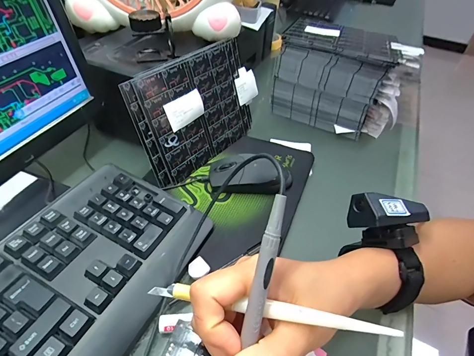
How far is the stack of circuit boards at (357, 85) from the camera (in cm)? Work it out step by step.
Opposite edges: (282, 48), (418, 81)
Physical span ≈ 24.8 cm
Span in the image = √((418 - 282)² + (81 - 48)²) = 140 px
Focal length ≈ 290 px
Distance = focal length × physical span / span in the image = 290 × 24.8 / 140 = 51.4 cm
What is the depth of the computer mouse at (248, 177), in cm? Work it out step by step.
Opposite edges: (208, 173), (291, 176)
Physical span ≈ 11.5 cm
Span in the image = √((291 - 208)² + (176 - 173)²) = 83 px
Distance = focal length × physical span / span in the image = 290 × 11.5 / 83 = 40.2 cm
